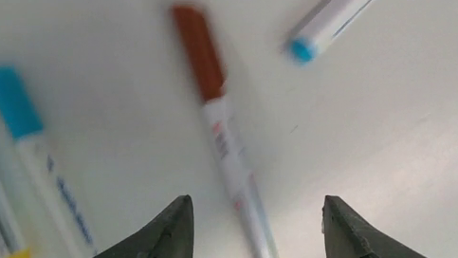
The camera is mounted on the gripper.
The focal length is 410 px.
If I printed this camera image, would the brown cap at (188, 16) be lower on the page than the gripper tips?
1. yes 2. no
2. no
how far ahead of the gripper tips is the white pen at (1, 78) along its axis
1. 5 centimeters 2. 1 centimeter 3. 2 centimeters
1. 5 centimeters
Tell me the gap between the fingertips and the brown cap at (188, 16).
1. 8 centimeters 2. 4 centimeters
1. 8 centimeters
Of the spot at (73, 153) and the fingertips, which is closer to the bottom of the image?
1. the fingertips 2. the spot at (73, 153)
1. the fingertips
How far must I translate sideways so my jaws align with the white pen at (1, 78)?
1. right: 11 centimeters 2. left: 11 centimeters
2. left: 11 centimeters
